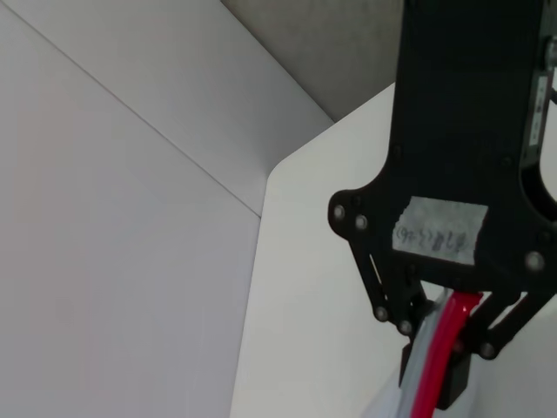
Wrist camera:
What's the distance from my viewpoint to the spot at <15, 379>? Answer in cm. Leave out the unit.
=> 36.1
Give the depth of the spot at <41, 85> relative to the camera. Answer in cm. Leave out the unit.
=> 47.7
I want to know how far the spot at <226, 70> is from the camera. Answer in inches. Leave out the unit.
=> 29.0
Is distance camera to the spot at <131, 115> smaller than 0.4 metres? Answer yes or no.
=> No.
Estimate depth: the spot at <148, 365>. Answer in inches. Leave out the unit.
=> 17.8
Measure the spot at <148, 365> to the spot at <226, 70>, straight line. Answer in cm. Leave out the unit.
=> 43.6
